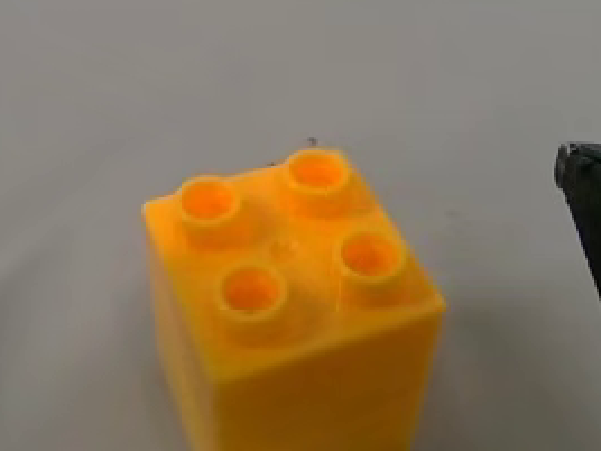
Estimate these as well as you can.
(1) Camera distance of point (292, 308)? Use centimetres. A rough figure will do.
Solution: 11 centimetres
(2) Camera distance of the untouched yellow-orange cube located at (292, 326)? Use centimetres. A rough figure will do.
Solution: 11 centimetres
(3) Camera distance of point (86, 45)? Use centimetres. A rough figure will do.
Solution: 19 centimetres
